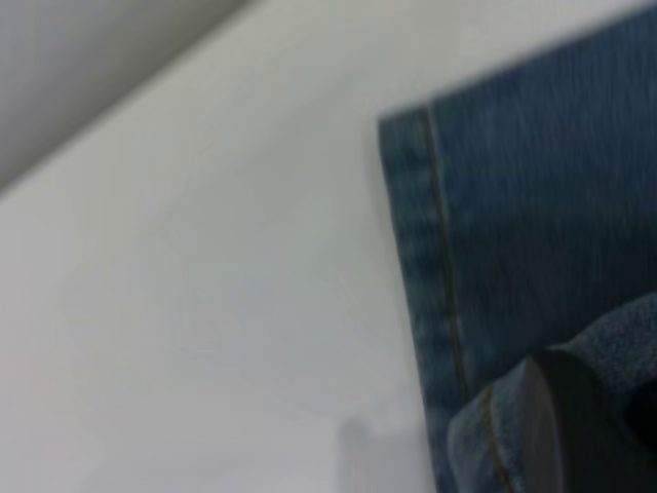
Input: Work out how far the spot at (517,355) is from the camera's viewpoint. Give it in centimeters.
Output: 17.3 centimetres
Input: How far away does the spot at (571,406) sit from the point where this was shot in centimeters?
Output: 10.3 centimetres
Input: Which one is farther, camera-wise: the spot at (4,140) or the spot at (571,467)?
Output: The spot at (4,140)
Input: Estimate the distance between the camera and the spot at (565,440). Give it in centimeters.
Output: 9.3 centimetres
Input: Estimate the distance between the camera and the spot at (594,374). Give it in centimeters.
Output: 11.4 centimetres
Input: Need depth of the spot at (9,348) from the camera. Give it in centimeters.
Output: 22.7 centimetres
